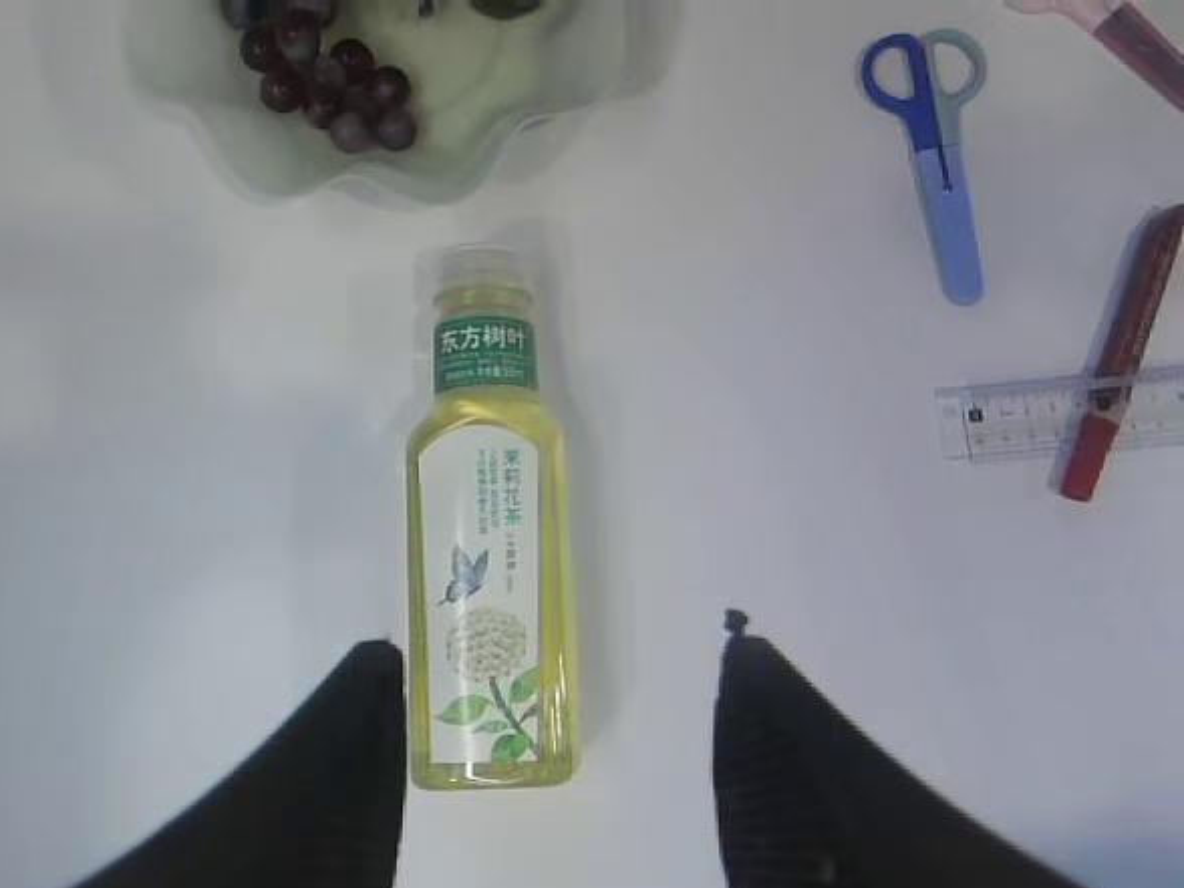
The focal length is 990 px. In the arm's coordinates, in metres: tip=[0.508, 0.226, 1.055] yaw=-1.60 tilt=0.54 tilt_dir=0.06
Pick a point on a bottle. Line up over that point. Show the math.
Bottle: pixel (492, 595)
Where the gripper would land: (589, 651)
Offset right in the image ≈ -0.034 m
Offset up in the image ≈ 0.021 m
Image right, in the arm's axes = (cos(yaw), sin(yaw)) = (cos(-1.60), sin(-1.60)) = (-0.029, -1.000)
Image up, in the arm's axes = (-sin(yaw), cos(yaw)) = (1.000, -0.029)
Move = offset right × image right + offset up × image up = -0.034 × (-0.029, -1.000) + 0.021 × (1.000, -0.029) = (0.022, 0.033) m
Goal = tip + move = (0.508, 0.226) + (0.022, 0.033) = (0.530, 0.259) m
Distance to move = √(0.022² + 0.033²) = 0.040 m
Lined up already (within 0.02 m)? 0.040 ≥ 0.02, so no
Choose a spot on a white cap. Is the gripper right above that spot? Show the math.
White cap: pixel (470, 266)
Where the gripper would land: (589, 651)
Offset right in the image ≈ -0.046 m
Offset up in the image ≈ 0.150 m
Image right, in the arm's axes = (cos(yaw), sin(yaw)) = (cos(-1.60), sin(-1.60)) = (-0.029, -1.000)
Image up, in the arm's axes = (-sin(yaw), cos(yaw)) = (1.000, -0.029)
Move = offset right × image right + offset up × image up = -0.046 × (-0.029, -1.000) + 0.150 × (1.000, -0.029) = (0.151, 0.042) m
Goal = tip + move = (0.508, 0.226) + (0.151, 0.042) = (0.659, 0.268) m
Distance to move = √(0.151² + 0.042²) = 0.157 m
Lined up (within 0.02 m)? 0.157 ≥ 0.02, so no
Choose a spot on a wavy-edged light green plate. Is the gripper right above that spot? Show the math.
Wavy-edged light green plate: pixel (488, 75)
Where the gripper would land: (589, 651)
Offset right in the image ≈ -0.045 m
Offset up in the image ≈ 0.256 m
Image right, in the arm's axes = (cos(yaw), sin(yaw)) = (cos(-1.60), sin(-1.60)) = (-0.029, -1.000)
Image up, in the arm's axes = (-sin(yaw), cos(yaw)) = (1.000, -0.029)
Move = offset right × image right + offset up × image up = -0.045 × (-0.029, -1.000) + 0.256 × (1.000, -0.029) = (0.257, 0.038) m
Goal = tip + move = (0.508, 0.226) + (0.257, 0.038) = (0.765, 0.264) m
Distance to move = √(0.257² + 0.038²) = 0.260 m
Lined up (within 0.02 m)? 0.260 ≥ 0.02, so no
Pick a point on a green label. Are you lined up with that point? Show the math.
Green label: pixel (484, 351)
Where the gripper would land: (589, 651)
Offset right in the image ≈ -0.039 m
Offset up in the image ≈ 0.114 m
Image right, in the arm's axes = (cos(yaw), sin(yaw)) = (cos(-1.60), sin(-1.60)) = (-0.029, -1.000)
Image up, in the arm's axes = (-sin(yaw), cos(yaw)) = (1.000, -0.029)
Move = offset right × image right + offset up × image up = -0.039 × (-0.029, -1.000) + 0.114 × (1.000, -0.029) = (0.115, 0.036) m
Goal = tip + move = (0.508, 0.226) + (0.115, 0.036) = (0.623, 0.262) m
Distance to move = √(0.115² + 0.036²) = 0.121 m
Lined up (within 0.02 m)? 0.121 ≥ 0.02, so no
